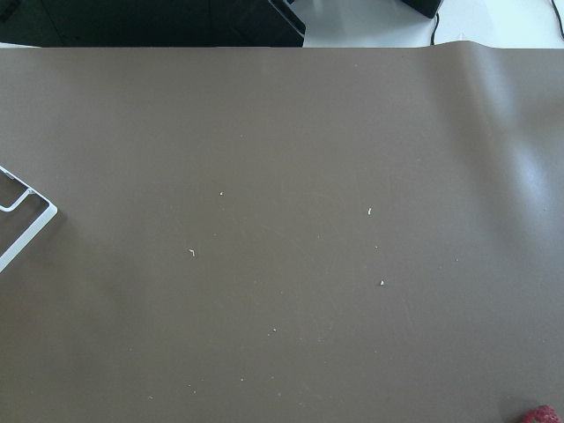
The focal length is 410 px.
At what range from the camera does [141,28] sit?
1.495 ft

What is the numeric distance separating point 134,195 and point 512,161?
1.298 feet

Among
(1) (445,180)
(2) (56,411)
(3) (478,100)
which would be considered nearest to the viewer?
(2) (56,411)

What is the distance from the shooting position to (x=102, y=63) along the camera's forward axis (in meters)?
0.431

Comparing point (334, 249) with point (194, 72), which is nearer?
point (334, 249)

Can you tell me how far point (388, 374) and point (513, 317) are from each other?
136 millimetres

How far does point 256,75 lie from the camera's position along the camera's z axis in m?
0.448

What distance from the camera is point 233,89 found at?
0.438 m

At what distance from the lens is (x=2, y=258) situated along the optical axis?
1.137ft

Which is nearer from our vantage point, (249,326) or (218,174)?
(249,326)

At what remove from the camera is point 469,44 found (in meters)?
0.495

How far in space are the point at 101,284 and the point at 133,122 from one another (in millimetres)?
163

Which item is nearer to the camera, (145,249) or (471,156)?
(145,249)

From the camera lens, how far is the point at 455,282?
0.391 m

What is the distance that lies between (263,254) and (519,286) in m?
0.250

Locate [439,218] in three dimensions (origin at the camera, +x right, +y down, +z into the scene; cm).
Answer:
(15.7, 0.5, 41.2)

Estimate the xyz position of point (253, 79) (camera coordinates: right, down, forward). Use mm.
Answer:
(-32, -146, 445)

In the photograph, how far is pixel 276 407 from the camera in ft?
1.106

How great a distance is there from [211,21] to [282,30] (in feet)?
0.259

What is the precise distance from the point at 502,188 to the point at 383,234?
0.478 ft

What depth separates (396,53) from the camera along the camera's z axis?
47.9 cm

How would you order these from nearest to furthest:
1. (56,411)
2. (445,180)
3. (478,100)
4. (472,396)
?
(56,411) < (472,396) < (445,180) < (478,100)

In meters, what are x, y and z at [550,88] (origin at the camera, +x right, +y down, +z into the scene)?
(0.320, -0.150, 0.487)
